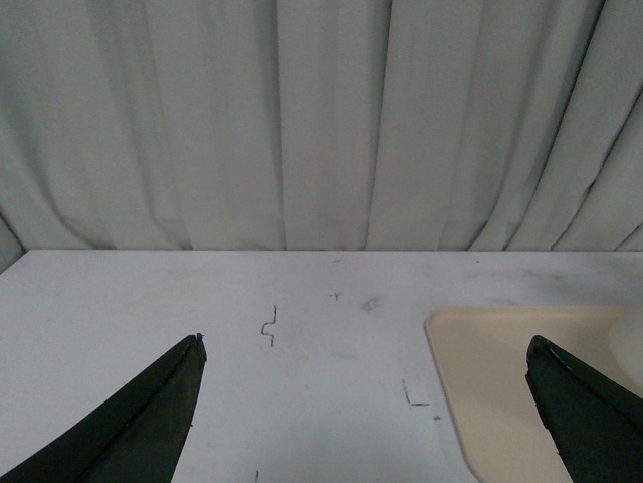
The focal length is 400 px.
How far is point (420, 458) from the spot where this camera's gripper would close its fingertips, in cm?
28.7

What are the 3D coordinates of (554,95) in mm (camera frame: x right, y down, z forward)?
(277, -181, 472)

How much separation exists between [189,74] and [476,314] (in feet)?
1.432

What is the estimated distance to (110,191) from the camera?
533 mm

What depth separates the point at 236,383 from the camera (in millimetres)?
401

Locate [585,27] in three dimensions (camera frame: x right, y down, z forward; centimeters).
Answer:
(29.2, -24.3, 44.0)

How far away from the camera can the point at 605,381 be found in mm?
80

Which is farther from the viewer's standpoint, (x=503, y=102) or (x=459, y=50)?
(x=503, y=102)

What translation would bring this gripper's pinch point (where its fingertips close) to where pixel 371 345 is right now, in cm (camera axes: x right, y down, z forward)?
(4.7, 8.8, 34.5)

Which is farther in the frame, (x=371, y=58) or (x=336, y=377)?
(x=371, y=58)

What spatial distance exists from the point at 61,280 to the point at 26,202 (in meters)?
0.118

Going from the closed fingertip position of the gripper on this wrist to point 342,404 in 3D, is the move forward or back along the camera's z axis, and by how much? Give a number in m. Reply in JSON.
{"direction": "forward", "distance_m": 0.278}

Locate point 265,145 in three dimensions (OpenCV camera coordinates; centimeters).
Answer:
(-6.9, -12.8, 50.3)

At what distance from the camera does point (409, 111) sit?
0.472 meters

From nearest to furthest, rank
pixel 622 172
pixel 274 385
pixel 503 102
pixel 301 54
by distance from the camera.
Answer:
pixel 274 385, pixel 301 54, pixel 503 102, pixel 622 172

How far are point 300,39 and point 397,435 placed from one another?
403 mm

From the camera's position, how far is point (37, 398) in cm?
38.6

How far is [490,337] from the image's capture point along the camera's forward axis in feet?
1.495

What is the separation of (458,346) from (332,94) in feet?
1.047

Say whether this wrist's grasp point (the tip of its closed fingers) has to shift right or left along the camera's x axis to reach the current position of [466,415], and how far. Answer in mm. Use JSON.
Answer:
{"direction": "right", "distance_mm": 125}

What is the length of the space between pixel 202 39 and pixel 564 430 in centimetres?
46.4

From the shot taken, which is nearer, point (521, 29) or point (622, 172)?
point (521, 29)

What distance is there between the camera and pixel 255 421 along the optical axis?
0.364m

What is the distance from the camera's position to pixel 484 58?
1.480 feet

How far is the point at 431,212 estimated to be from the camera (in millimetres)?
568

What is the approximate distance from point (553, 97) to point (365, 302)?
0.335m

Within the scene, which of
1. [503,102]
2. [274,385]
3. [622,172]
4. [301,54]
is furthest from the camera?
[622,172]
